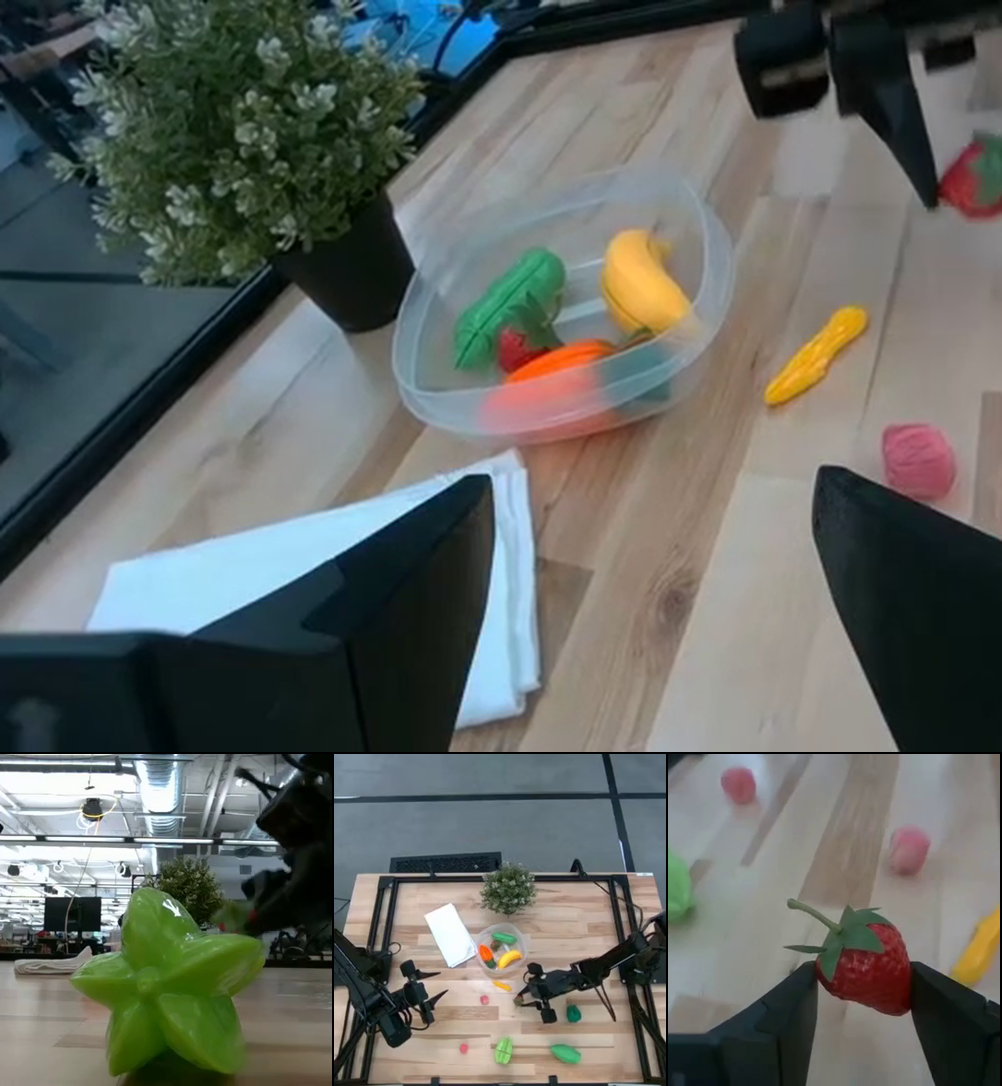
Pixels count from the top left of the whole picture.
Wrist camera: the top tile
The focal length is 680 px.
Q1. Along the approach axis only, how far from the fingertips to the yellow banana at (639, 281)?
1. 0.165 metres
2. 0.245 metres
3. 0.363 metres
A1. 2

